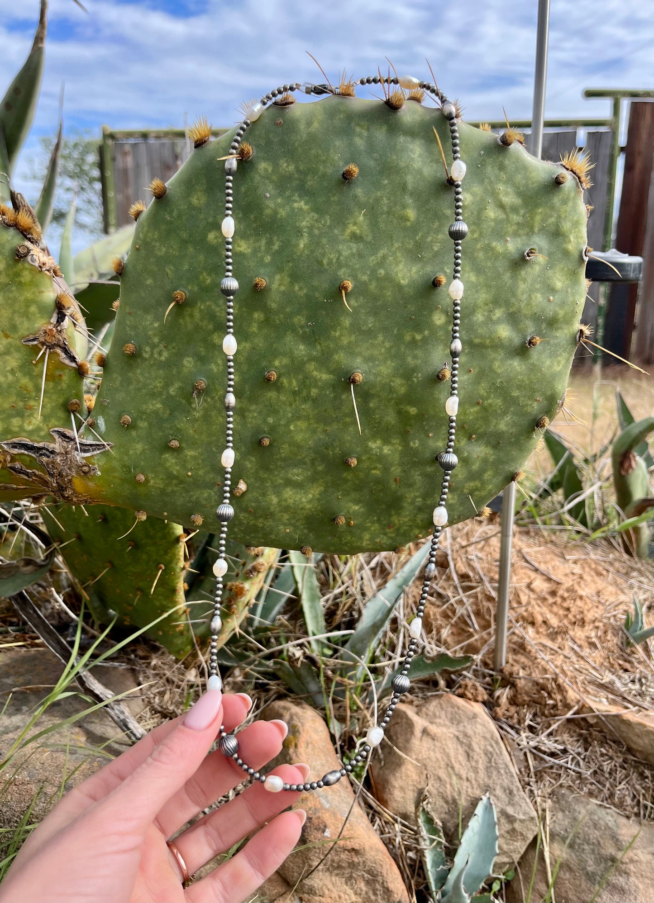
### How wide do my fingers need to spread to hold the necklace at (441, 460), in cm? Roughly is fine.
Looks like 12 centimetres.

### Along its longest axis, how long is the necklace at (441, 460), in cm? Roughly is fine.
About 37 centimetres.

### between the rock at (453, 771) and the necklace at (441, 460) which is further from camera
I think the rock.

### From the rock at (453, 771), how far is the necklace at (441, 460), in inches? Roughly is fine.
approx 11 inches

